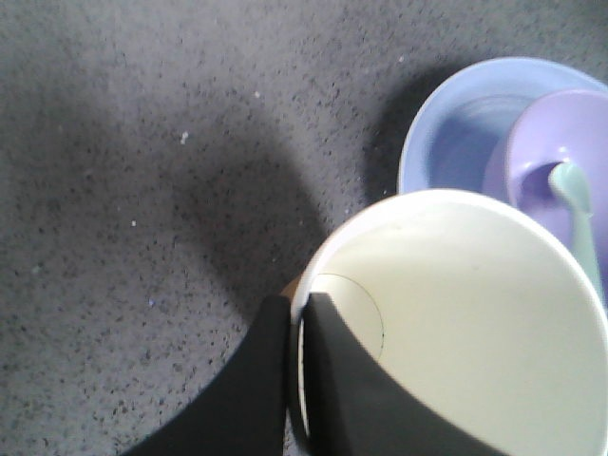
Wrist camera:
Prompt: Estimate how far from the lens the spot at pixel (x=373, y=66) is. (Unit: m) Roughly is fine.
Response: 0.32 metres

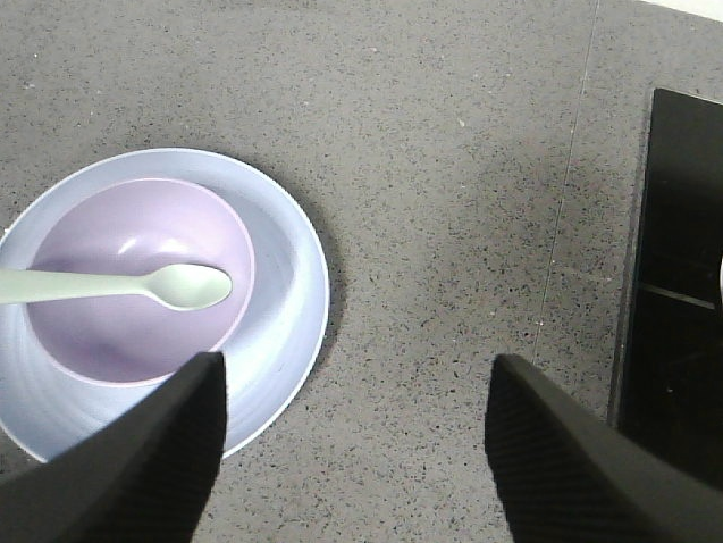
Prompt: Estimate how far from the lens the spot at pixel (x=689, y=122) is. (Unit: m) Roughly is fine.
Response: 0.47 metres

